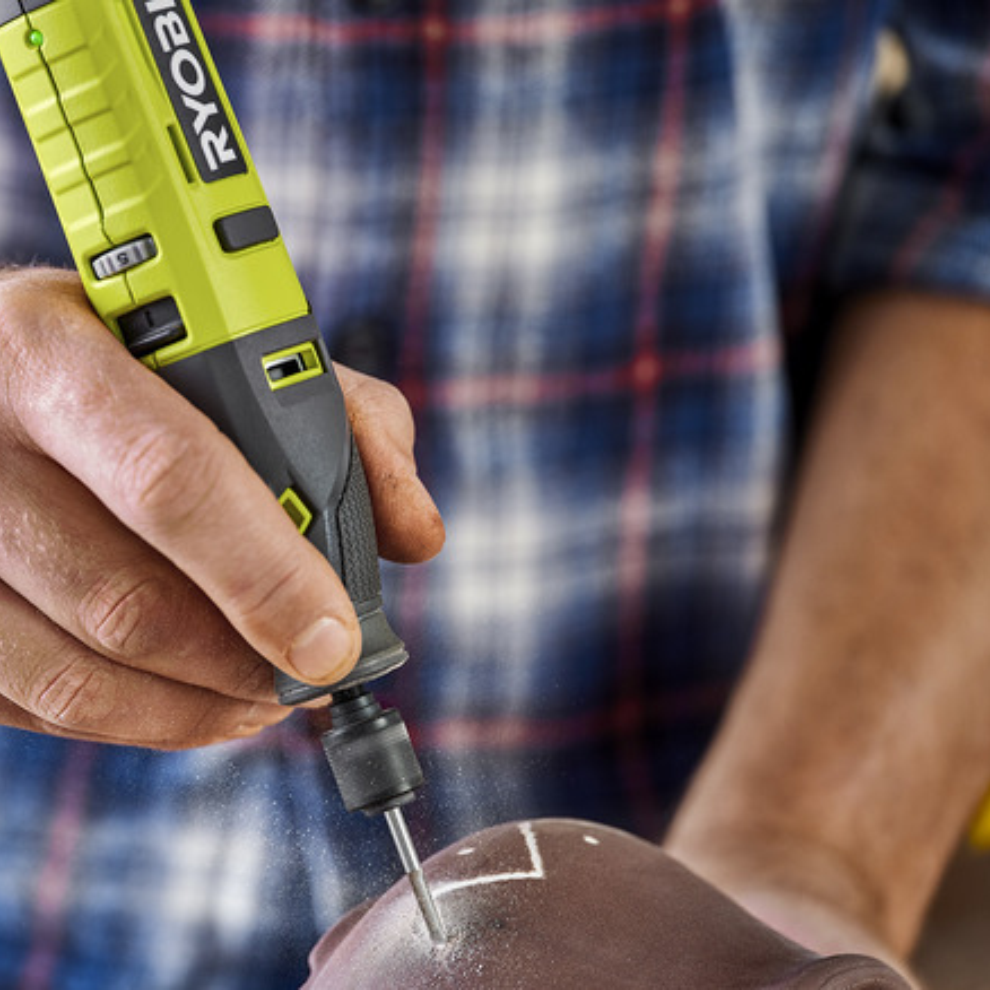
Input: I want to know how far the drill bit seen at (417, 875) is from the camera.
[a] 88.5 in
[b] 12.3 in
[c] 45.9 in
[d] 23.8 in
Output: d
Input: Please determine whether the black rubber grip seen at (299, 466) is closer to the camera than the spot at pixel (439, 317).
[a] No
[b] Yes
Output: b
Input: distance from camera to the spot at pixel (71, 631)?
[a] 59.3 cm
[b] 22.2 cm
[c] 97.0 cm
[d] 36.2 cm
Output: a
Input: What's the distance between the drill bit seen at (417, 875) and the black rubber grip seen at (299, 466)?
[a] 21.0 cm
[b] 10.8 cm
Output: b
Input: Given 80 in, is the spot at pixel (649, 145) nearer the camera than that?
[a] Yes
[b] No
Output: a
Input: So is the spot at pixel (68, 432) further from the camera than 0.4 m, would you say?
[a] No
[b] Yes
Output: b
